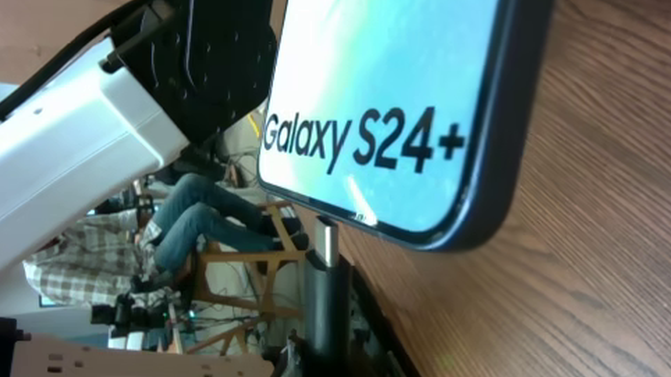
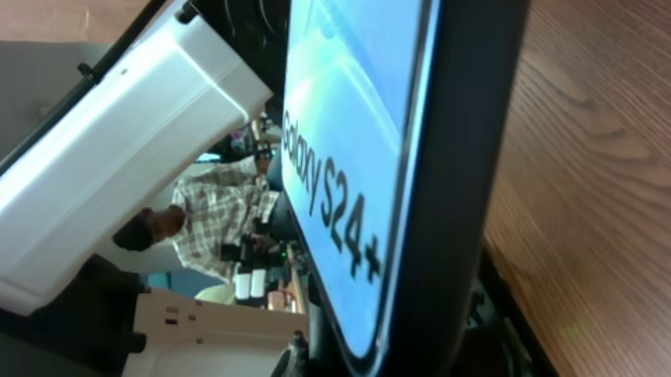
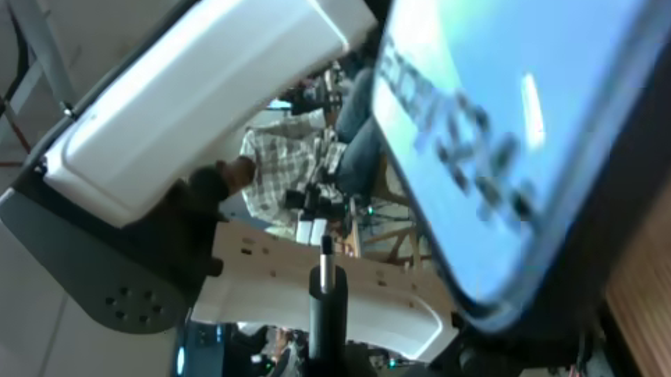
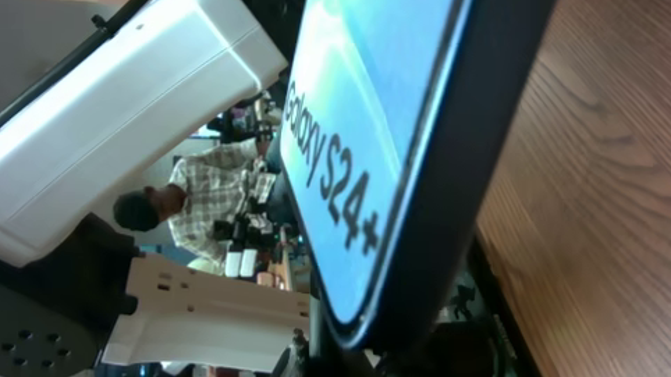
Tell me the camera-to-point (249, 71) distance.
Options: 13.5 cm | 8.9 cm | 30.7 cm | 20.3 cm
20.3 cm

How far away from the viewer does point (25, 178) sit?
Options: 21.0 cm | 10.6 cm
21.0 cm

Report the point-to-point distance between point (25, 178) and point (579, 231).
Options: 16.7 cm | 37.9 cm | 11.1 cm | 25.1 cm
37.9 cm

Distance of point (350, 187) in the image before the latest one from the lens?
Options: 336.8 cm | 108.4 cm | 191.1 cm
191.1 cm

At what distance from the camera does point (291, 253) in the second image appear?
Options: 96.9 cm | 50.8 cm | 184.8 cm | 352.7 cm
184.8 cm

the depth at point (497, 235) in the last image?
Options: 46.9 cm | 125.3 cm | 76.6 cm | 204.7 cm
46.9 cm

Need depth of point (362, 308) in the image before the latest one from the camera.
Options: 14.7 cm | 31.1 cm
31.1 cm

